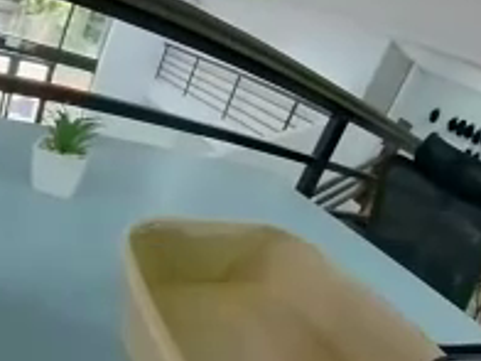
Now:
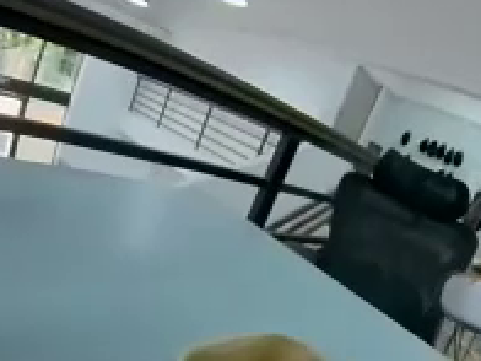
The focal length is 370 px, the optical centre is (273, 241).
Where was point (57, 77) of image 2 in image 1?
[82, 43]
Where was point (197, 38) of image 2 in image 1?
[228, 7]
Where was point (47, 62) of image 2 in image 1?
[73, 28]
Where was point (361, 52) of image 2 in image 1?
[396, 28]
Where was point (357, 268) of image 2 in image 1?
[393, 243]
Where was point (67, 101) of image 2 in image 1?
[93, 68]
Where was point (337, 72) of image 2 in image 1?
[369, 45]
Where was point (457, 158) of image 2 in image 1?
out of view
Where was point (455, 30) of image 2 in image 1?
out of view
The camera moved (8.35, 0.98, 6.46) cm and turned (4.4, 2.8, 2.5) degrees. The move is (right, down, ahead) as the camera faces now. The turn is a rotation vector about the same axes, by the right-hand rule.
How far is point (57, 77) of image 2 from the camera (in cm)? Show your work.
In image 1: (82, 43)
Lens distortion: too large to triangulate
Depth: about 668.4 cm
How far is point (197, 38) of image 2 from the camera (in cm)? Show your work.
In image 1: (228, 7)
Lens distortion: too large to triangulate
Depth: about 623.4 cm
